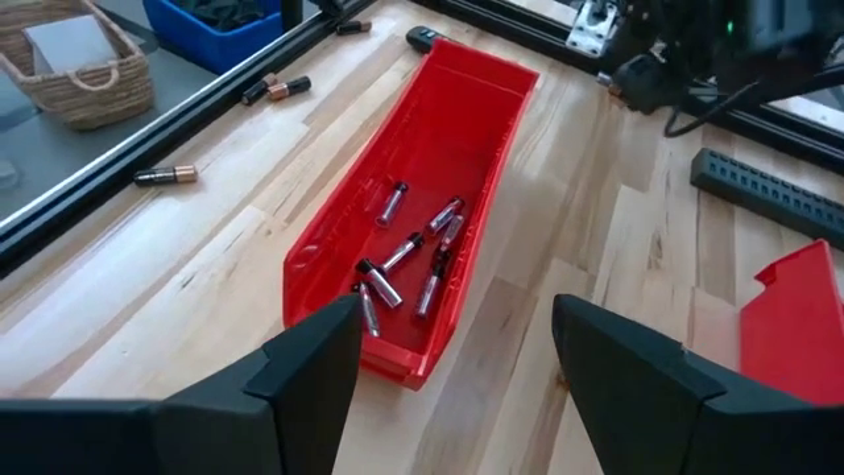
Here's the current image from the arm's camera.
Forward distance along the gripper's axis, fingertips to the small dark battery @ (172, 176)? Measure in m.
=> 0.272 m
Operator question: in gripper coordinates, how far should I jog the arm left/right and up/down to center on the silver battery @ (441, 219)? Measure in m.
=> Right: 0.003 m, down: 0.058 m
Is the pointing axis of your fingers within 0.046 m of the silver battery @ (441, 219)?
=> No
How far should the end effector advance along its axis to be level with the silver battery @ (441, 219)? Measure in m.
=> 0.271 m
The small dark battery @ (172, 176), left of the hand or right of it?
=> Left
